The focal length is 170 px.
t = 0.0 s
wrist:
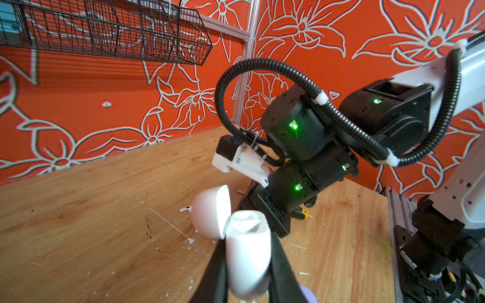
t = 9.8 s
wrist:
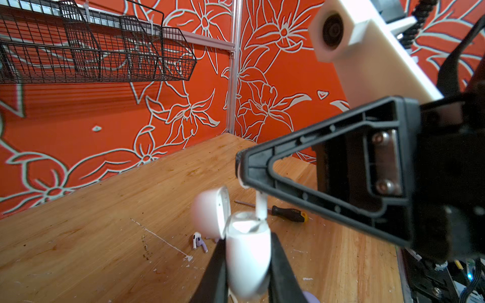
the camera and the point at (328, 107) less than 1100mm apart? Yes
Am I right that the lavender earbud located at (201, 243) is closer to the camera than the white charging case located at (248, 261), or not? No
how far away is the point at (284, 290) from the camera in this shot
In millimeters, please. About 61mm
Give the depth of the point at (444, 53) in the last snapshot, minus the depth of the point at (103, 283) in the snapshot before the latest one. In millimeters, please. 229mm
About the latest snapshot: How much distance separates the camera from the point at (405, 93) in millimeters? About 98mm
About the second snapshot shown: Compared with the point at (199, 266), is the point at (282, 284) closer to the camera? Yes
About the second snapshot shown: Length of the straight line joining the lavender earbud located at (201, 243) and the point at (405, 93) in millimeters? About 376mm
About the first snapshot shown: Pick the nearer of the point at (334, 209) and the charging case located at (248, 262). The charging case located at (248, 262)
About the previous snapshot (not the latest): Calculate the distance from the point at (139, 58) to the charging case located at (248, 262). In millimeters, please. About 467mm
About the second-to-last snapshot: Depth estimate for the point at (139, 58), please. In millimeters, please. About 390mm
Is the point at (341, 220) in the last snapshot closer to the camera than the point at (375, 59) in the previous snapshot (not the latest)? Yes
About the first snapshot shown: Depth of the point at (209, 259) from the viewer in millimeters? About 310mm
